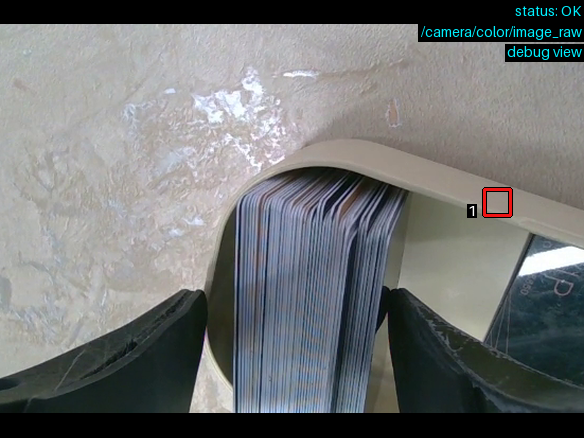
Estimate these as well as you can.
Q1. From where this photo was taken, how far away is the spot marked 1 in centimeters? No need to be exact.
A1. roughly 14cm

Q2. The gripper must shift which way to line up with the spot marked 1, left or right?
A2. right

